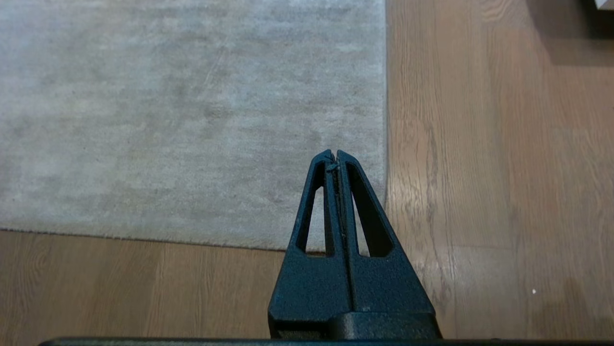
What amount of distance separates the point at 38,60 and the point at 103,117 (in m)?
0.296

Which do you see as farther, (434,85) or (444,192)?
(434,85)

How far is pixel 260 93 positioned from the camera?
0.805m

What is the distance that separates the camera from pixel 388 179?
725 millimetres

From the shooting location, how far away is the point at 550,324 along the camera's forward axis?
1.998ft

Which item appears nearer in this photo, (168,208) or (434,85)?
(168,208)

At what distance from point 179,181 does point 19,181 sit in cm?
40.3

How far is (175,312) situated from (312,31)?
0.789 m

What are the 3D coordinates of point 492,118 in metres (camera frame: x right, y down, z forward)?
(0.463, -0.153, 0.758)

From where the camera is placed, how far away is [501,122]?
75.3cm

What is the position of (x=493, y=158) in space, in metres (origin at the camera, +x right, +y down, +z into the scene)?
(0.443, -0.050, 0.725)

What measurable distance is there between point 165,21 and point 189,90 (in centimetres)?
26.2

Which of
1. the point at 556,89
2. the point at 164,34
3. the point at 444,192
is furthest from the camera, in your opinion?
the point at 164,34

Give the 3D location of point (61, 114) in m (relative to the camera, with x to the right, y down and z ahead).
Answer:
(-0.652, -0.174, 0.808)

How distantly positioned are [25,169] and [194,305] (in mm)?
560

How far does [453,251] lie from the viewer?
2.183ft

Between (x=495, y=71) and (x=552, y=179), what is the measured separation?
308mm

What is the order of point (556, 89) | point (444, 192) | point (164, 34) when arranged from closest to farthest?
point (444, 192) < point (556, 89) < point (164, 34)

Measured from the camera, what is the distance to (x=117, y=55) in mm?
863

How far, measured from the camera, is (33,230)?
0.720 m

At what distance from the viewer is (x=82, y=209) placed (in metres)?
0.727

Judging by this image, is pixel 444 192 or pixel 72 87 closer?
pixel 444 192

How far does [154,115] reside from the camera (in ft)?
2.618
